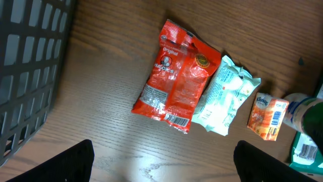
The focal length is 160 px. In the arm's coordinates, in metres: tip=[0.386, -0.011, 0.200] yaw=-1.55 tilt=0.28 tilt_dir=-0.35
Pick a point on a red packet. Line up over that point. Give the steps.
Red packet: at (176, 76)
Where the gripper would land: (150, 90)
Offset right in the image ~ 0.043 m
Offset up in the image ~ 0.024 m
Image right, in the arm's axes = (cos(yaw), sin(yaw)) = (cos(-1.55), sin(-1.55)) = (0.021, -1.000)
Image up, in the arm's axes = (-sin(yaw), cos(yaw)) = (1.000, 0.021)
Move = offset right * image right + offset up * image up = 0.043 * (0.021, -1.000) + 0.024 * (1.000, 0.021) = (0.025, -0.042) m
Target = tip + move = (0.386, -0.011) + (0.025, -0.042) = (0.411, -0.053) m
Length of the move = sqrt(0.025**2 + (-0.042)**2) = 0.049 m
Lined up before the move (within 0.02 m)? 0.049 >= 0.02, so no
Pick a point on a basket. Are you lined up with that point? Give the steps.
Basket: at (30, 61)
Where the gripper would land: (150, 90)
Offset right in the image ~ -0.126 m
Offset up in the image ~ 0.049 m
Image right, in the arm's axes = (cos(yaw), sin(yaw)) = (cos(-1.55), sin(-1.55)) = (0.021, -1.000)
Image up, in the arm's axes = (-sin(yaw), cos(yaw)) = (1.000, 0.021)
Move = offset right * image right + offset up * image up = -0.126 * (0.021, -1.000) + 0.049 * (1.000, 0.021) = (0.046, 0.127) m
Target = tip + move = (0.386, -0.011) + (0.046, 0.127) = (0.432, 0.116) m
Length of the move = sqrt(0.046**2 + 0.127**2) = 0.135 m
Lined up (within 0.02 m)? 0.135 >= 0.02, so no
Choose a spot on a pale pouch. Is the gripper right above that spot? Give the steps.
Pale pouch: at (224, 96)
Where the gripper would land: (150, 90)
Offset right in the image ~ 0.129 m
Offset up in the image ~ -0.012 m
Image right, in the arm's axes = (cos(yaw), sin(yaw)) = (cos(-1.55), sin(-1.55)) = (0.021, -1.000)
Image up, in the arm's axes = (-sin(yaw), cos(yaw)) = (1.000, 0.021)
Move = offset right * image right + offset up * image up = 0.129 * (0.021, -1.000) + (-0.012) * (1.000, 0.021) = (-0.009, -0.129) m
Target = tip + move = (0.386, -0.011) + (-0.009, -0.129) = (0.377, -0.140) m
Length of the move = sqrt((-0.009)**2 + (-0.129)**2) = 0.129 m
Lined up (within 0.02 m)? 0.129 >= 0.02, so no
